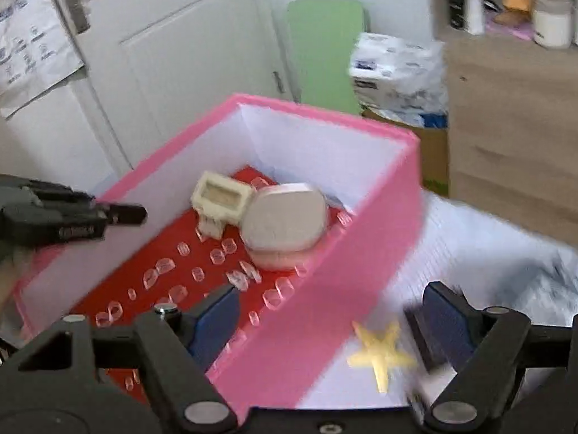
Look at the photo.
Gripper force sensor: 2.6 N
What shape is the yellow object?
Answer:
Star
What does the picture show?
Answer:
A gripper is near a pink-edged box with a red patterned bottom holding two pale objects, with a yellow item and other things on a white surface beside it.
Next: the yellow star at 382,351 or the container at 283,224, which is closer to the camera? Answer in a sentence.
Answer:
The nearer to the camera, of the yellow star at 382,351 and the container at 283,224, is the yellow star.
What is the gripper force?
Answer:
The gripper force is 2.6 N.
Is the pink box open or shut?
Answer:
Open at the top
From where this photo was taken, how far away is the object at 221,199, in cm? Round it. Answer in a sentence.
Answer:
The range from the camera to the object at 221,199 is 37 centimeters.
